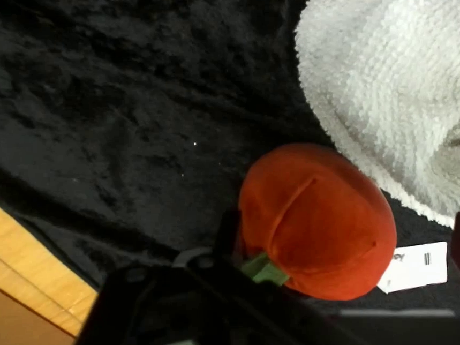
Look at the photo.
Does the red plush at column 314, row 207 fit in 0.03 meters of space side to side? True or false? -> false
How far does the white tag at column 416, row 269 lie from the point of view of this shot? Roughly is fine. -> 0.26 meters
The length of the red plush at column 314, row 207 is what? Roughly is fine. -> 0.08 meters
